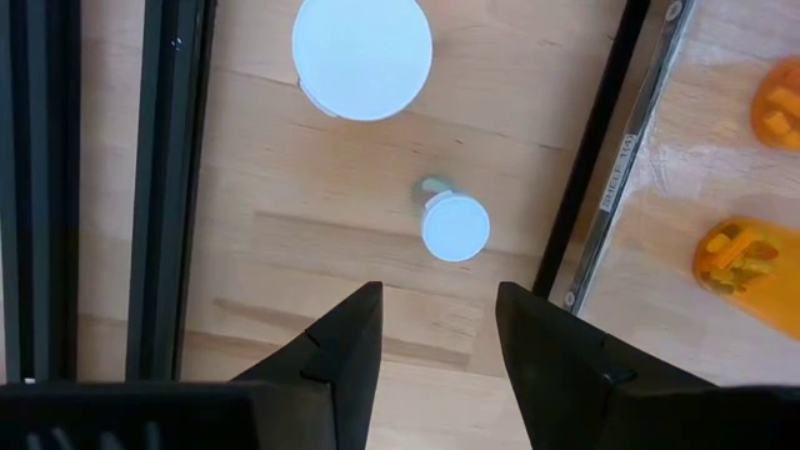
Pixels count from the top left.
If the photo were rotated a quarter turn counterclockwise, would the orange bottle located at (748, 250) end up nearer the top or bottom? top
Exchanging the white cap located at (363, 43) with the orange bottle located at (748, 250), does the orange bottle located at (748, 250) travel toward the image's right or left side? left
